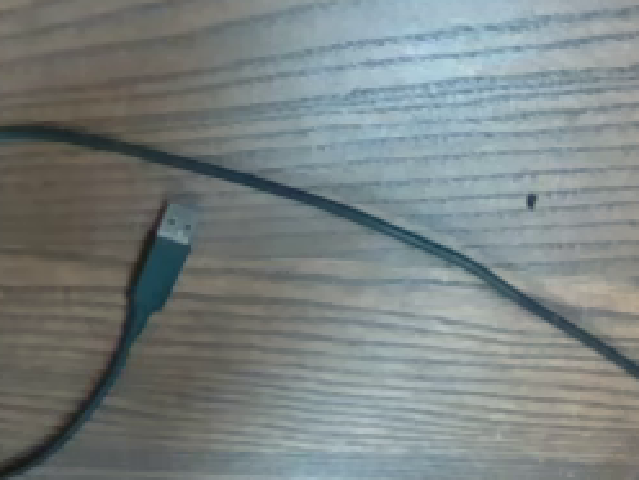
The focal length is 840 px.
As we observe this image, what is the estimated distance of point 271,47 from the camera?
0.291 m

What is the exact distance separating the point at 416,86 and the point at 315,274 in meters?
0.076

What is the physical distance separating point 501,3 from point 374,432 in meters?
0.162

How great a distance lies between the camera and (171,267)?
0.945 feet

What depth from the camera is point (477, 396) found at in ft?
1.031

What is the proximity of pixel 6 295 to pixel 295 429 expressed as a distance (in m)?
0.114

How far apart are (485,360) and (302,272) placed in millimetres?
77

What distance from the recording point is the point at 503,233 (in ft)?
1.003

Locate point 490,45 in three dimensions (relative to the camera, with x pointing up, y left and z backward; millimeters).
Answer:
(69, -61, -296)

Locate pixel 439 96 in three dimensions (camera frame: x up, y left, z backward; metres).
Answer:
(0.050, -0.043, -0.297)

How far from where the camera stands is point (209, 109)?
29.2 centimetres

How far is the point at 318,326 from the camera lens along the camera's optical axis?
0.306 m

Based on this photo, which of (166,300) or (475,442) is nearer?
(166,300)

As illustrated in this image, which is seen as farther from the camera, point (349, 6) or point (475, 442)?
point (475, 442)

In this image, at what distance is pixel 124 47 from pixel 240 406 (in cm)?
13.3

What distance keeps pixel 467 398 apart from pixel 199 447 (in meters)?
0.102

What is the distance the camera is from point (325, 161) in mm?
297

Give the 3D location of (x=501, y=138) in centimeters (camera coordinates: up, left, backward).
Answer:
(3.6, -6.5, -30.1)

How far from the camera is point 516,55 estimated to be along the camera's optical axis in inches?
11.68

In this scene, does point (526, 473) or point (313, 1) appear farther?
point (526, 473)

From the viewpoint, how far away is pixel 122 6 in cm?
28.5
